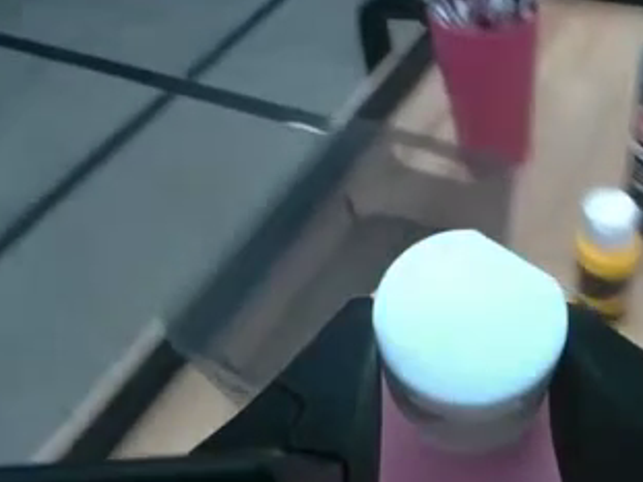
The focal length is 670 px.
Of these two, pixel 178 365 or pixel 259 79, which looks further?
pixel 259 79

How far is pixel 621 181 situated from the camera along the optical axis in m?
0.47

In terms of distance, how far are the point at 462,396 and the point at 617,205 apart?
28.8 centimetres

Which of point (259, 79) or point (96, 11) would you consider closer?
point (259, 79)

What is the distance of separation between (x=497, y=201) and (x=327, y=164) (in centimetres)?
12.8

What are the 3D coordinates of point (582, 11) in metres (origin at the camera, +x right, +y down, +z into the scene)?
(0.260, -0.230, 0.628)

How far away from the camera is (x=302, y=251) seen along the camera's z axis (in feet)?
1.56

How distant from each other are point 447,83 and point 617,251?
19.1 centimetres

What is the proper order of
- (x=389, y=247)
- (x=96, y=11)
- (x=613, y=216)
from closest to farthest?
(x=613, y=216) → (x=389, y=247) → (x=96, y=11)

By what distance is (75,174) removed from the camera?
207.5cm

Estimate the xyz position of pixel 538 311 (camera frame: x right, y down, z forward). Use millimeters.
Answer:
(30, 10, 88)

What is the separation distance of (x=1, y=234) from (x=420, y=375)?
2.08m

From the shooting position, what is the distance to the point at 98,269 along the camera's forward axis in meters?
1.79

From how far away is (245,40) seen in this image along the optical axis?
239.6 cm

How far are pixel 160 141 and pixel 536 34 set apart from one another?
1.79m

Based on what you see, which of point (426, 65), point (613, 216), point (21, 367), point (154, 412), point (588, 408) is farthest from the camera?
point (21, 367)

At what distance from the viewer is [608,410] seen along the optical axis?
72 millimetres

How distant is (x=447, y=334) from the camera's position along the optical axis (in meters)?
0.09

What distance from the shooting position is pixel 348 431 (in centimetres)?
6.6

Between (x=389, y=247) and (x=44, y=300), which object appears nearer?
(x=389, y=247)

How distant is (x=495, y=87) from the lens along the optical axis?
1.471 ft

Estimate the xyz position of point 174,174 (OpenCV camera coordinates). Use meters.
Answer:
(-0.405, -0.191, 1.977)

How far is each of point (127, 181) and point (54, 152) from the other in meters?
0.33
